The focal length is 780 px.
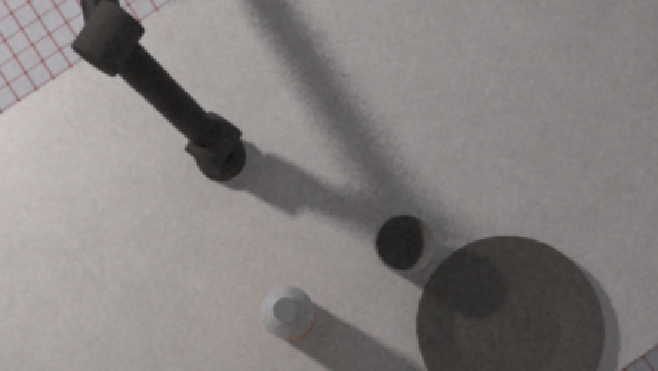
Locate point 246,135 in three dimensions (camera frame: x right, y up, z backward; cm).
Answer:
(-12.7, 7.5, -119.1)

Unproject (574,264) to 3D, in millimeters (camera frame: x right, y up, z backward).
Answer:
(348, -115, -1136)

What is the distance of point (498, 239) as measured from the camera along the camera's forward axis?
3.750 feet

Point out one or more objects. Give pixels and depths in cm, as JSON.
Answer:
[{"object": "cup", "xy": [405, 242], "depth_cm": 115.6}, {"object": "plate", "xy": [510, 328], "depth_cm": 113.3}]

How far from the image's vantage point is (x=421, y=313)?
112.0cm

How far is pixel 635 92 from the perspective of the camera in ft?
3.98

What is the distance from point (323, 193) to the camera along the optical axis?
117.4cm

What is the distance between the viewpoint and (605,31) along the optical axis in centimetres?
123.1

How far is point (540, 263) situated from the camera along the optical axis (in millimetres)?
1144

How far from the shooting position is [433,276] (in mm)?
1130

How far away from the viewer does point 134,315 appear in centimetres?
113.2
